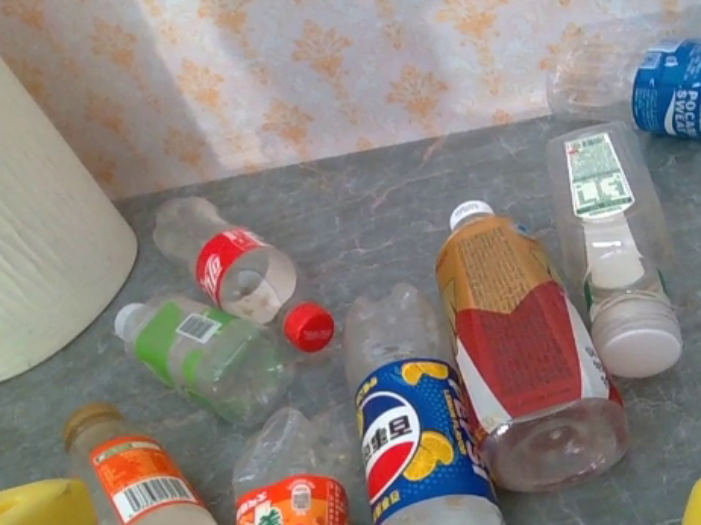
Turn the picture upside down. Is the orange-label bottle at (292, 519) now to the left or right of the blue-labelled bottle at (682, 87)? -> right
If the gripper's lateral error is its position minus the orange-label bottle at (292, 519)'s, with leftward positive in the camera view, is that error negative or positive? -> negative
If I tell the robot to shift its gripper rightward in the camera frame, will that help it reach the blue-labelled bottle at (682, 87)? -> yes
